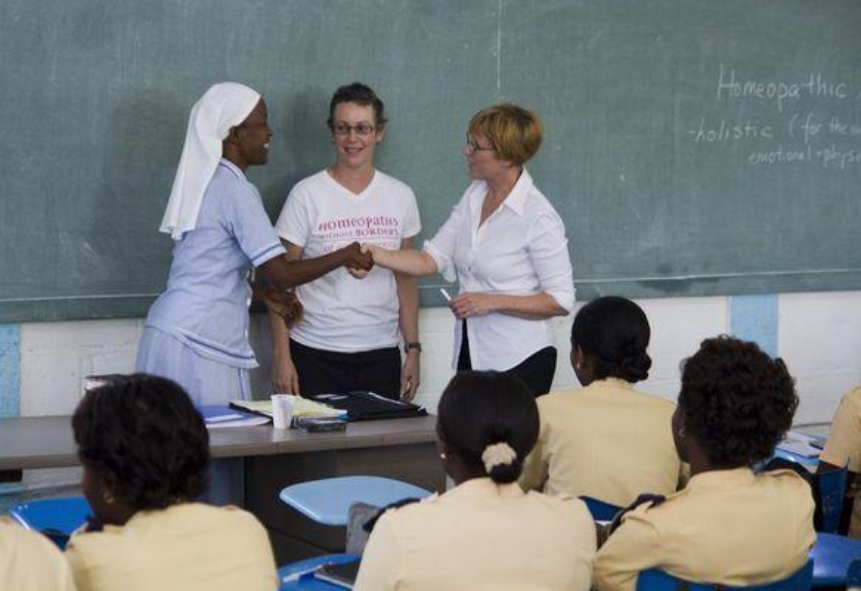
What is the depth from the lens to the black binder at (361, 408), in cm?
409.0
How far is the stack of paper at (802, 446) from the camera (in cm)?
394.5
